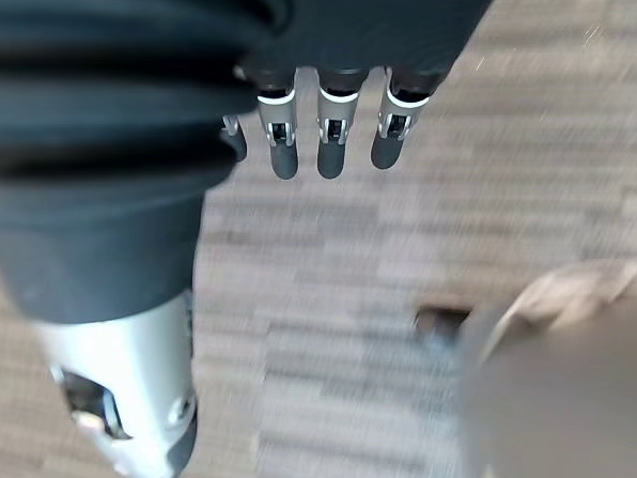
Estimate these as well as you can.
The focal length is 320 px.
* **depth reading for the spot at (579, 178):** 549 mm.
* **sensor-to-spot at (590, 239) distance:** 527 mm.
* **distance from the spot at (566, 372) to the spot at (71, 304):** 268 mm.
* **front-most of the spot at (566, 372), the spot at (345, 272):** The spot at (566, 372).
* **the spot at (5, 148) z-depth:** 45 mm.
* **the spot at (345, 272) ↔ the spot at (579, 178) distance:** 415 mm.
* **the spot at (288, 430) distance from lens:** 544 mm.
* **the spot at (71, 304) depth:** 70 mm.
